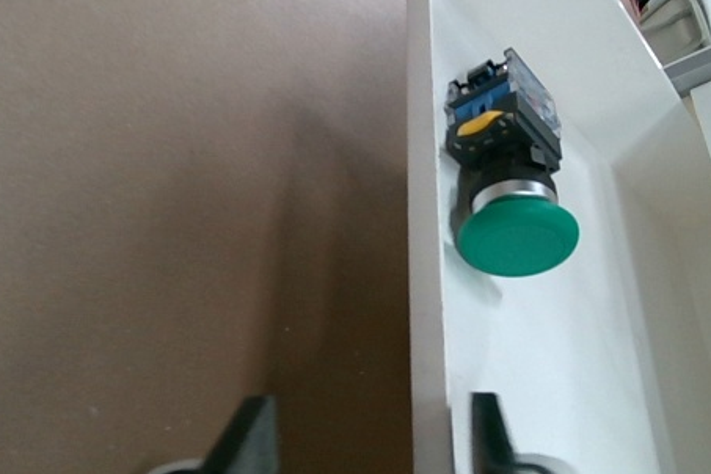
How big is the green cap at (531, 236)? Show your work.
Actual size ≈ 3.9 cm
Opposite edges: (459, 236), (578, 236)
Size in the image = 578 - 459 = 119 px
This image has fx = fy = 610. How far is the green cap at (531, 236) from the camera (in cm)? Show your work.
Distance from the camera = focal length · actual size / size in the image = 610 · 3.9 / 119 = 20.0 cm
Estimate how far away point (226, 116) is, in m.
0.24
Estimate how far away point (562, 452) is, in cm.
22.1
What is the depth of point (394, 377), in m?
0.28
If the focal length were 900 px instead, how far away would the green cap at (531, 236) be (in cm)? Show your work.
Distance from the camera = focal length · actual size / size in the image = 900 · 3.9 / 119 = 29.5 cm
